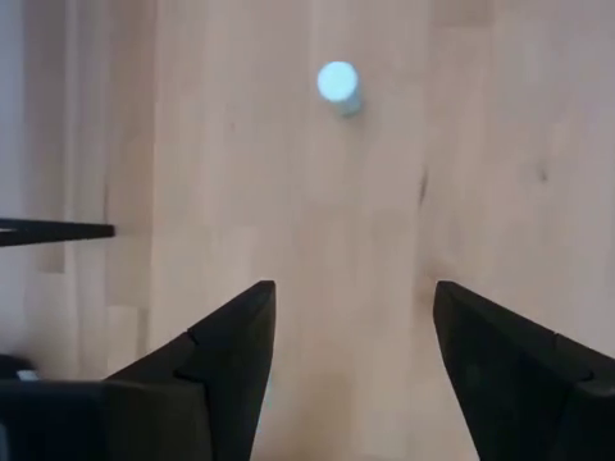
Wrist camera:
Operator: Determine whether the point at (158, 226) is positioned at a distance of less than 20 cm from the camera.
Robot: no
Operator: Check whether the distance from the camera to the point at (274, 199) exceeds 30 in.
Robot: no
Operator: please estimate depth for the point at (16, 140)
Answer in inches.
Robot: 16.2 in
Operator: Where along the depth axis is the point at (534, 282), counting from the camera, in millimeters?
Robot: 313 mm
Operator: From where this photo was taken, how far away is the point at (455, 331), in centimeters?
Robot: 9.2 cm
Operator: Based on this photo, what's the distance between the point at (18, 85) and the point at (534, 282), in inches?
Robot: 19.7 in
